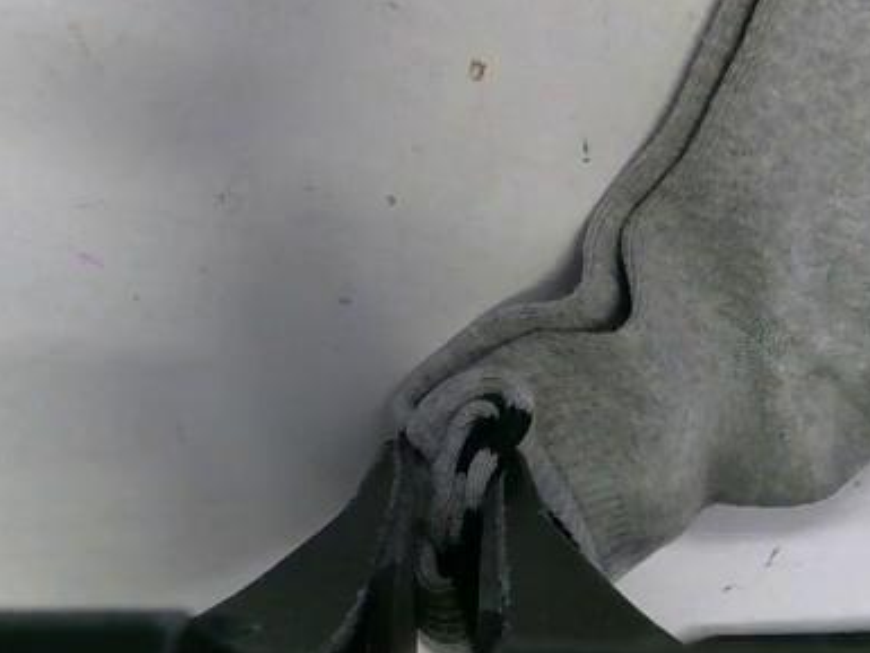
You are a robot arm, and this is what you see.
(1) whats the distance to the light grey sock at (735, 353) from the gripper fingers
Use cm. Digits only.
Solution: 6.7
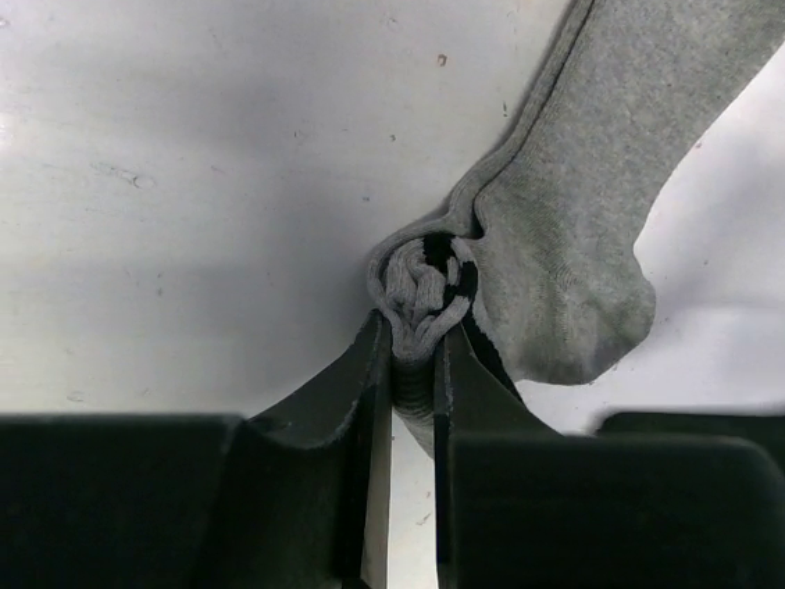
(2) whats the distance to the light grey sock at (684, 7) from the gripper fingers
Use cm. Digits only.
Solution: 12.8
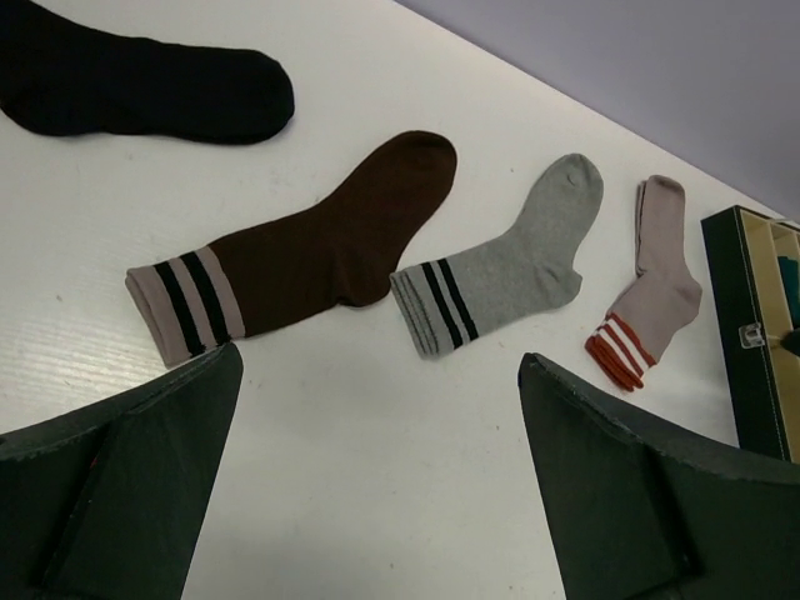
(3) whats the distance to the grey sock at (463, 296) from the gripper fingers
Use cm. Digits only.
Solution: 30.1
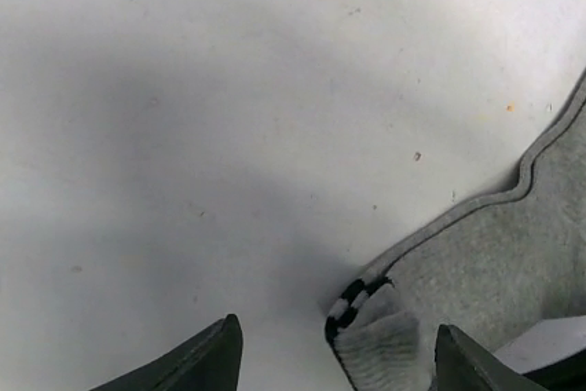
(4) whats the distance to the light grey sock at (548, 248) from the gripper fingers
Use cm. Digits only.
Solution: 13.4
